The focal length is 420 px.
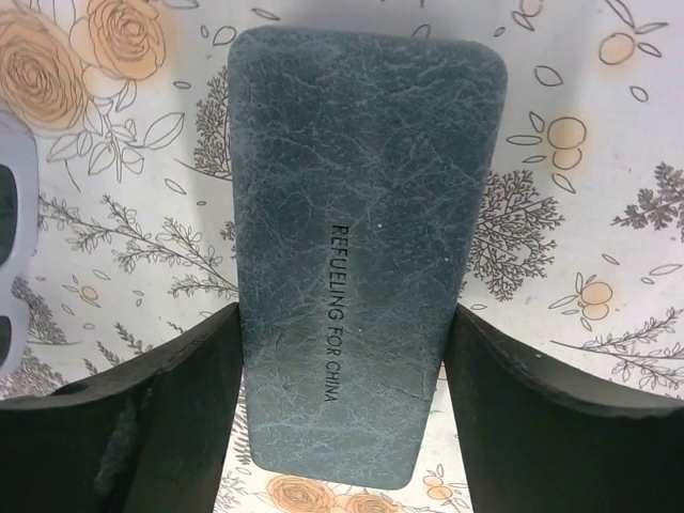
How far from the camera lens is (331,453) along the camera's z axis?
0.157 meters

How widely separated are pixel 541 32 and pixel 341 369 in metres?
0.115

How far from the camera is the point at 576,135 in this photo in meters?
0.125

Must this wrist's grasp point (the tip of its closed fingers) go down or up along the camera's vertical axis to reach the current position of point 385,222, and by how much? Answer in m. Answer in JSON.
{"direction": "up", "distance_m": 0.029}

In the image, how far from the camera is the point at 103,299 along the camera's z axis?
19.2cm

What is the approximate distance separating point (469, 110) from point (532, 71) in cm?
3.9

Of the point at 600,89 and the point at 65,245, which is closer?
the point at 600,89

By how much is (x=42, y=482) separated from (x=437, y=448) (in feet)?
0.588

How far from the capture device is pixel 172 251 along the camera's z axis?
17.2cm

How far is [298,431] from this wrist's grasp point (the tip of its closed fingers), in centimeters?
4.6

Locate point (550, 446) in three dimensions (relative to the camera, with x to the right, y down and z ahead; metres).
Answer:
(0.034, 0.031, 0.069)

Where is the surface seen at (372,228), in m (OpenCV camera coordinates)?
(0.007, -0.009, 0.112)

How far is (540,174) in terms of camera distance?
0.132 m

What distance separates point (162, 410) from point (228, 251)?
9.2 centimetres

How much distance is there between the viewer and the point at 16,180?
0.512 feet

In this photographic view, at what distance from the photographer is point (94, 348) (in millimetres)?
209

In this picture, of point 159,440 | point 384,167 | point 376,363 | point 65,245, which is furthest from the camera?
point 65,245

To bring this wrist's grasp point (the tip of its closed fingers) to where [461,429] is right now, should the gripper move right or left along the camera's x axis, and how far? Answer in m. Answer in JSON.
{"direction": "right", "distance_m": 0.036}

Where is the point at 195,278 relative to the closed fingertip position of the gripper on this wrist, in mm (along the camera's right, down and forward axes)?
(-62, -12, 27)

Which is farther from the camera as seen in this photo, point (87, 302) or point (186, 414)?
point (87, 302)

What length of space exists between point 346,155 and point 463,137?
2.8 cm

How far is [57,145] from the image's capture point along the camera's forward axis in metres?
0.157

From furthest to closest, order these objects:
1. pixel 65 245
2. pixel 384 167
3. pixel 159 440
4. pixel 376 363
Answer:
1. pixel 65 245
2. pixel 376 363
3. pixel 384 167
4. pixel 159 440

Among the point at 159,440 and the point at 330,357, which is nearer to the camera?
the point at 159,440

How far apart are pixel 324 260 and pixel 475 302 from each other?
7.0cm

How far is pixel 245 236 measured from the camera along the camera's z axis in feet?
0.387

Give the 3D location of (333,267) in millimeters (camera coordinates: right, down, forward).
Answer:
(-3, 2, 119)
